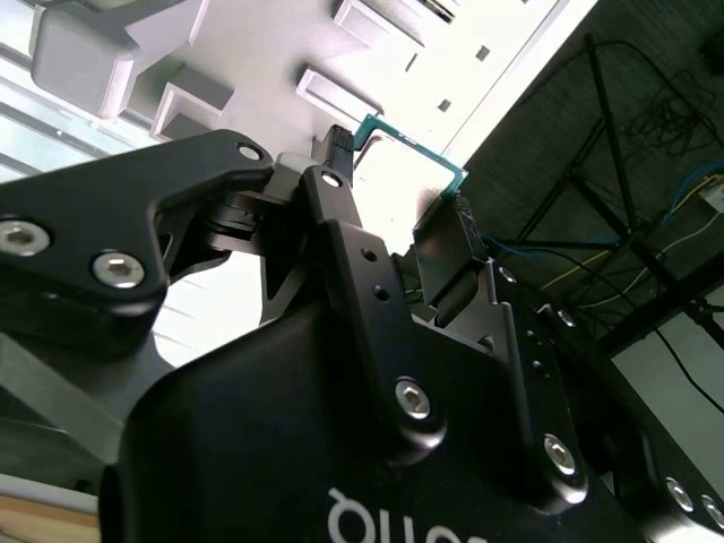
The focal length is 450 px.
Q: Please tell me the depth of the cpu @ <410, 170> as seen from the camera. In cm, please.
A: 15 cm
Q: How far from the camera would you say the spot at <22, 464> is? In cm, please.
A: 208 cm
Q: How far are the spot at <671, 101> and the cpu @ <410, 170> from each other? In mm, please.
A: 1347 mm
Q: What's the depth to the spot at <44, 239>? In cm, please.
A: 6 cm
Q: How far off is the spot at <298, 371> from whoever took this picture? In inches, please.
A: 3 in
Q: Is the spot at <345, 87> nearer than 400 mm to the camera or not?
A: Yes
